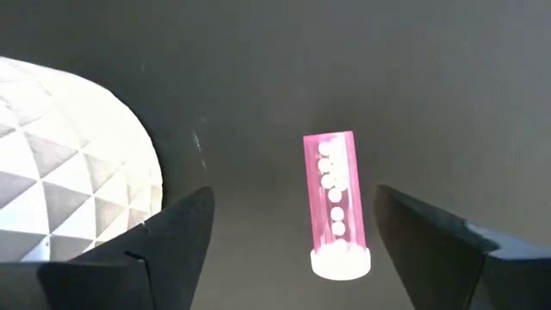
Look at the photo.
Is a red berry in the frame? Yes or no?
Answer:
no
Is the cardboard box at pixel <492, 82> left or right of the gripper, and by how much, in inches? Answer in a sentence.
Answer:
I can't spot any cardboard box.
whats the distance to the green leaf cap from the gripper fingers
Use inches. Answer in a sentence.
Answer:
I don't see any green leaf cap in this image.
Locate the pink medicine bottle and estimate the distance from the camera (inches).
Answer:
<338, 202>, 3.8 inches
